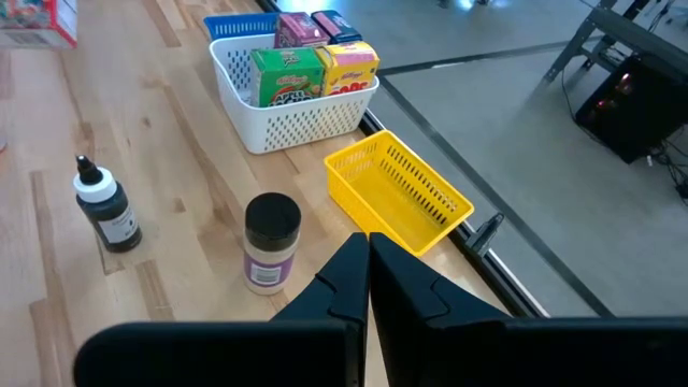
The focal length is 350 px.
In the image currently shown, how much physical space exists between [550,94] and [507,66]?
36.4 centimetres

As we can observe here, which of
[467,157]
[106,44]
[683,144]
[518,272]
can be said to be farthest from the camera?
[683,144]

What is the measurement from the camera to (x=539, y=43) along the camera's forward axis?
2.923 metres

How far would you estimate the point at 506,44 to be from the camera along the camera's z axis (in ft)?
9.138

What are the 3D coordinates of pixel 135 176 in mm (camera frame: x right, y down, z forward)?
(-236, -20, 400)

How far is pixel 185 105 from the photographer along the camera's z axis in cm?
48.6

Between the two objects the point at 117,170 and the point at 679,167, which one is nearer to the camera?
the point at 117,170

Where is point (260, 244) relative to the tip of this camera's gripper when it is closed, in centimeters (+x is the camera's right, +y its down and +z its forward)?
(-7.3, 2.1, 16.6)

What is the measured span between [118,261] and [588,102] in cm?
262.5

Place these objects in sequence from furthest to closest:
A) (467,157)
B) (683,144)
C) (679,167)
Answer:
(683,144) > (679,167) > (467,157)

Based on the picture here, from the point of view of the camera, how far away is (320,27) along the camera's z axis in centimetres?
44.3

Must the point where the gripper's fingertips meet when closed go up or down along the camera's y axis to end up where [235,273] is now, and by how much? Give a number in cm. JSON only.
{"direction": "down", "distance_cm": 6.2}

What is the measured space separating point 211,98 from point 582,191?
2000mm

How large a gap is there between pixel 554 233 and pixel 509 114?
87.4 centimetres

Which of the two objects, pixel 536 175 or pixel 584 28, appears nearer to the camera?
pixel 536 175

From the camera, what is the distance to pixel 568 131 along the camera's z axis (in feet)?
7.157

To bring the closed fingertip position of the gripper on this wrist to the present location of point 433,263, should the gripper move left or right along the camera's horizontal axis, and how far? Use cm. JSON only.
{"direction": "right", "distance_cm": 9.8}

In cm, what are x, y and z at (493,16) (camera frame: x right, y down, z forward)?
(135.9, -157.6, 307.6)

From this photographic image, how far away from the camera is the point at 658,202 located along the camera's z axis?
1.930 meters

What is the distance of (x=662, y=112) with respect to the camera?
1885mm

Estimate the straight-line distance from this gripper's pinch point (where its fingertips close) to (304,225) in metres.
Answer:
0.304

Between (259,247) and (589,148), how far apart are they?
244.4 centimetres

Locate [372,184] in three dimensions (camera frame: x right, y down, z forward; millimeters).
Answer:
(42, -13, 466)

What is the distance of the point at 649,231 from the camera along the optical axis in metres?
1.769

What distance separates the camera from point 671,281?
159.3 cm

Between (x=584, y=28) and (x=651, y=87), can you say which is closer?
(x=651, y=87)

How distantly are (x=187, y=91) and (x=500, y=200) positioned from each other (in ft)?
5.084
